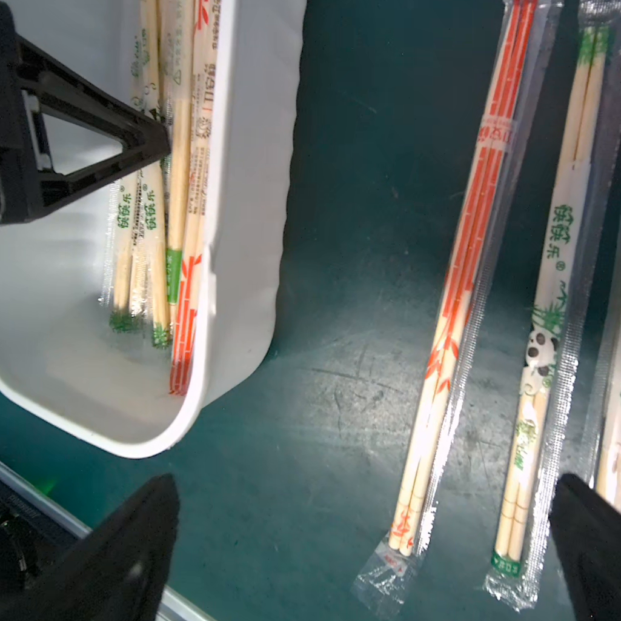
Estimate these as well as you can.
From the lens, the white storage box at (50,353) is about 0.22 meters away.
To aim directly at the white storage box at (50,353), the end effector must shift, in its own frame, down.
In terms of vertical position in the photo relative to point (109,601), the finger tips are further up.
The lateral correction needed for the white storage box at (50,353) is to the left.
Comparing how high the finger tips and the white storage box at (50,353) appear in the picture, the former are lower.
